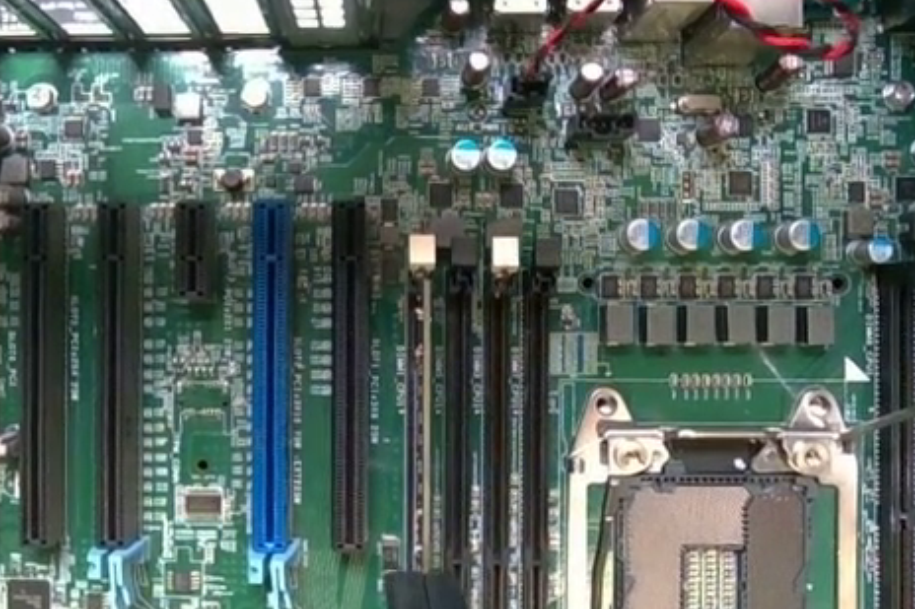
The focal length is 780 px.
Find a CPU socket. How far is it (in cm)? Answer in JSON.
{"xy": [712, 566], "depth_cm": 20.4}
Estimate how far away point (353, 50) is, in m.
0.210
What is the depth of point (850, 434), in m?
0.196
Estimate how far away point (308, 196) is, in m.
0.209
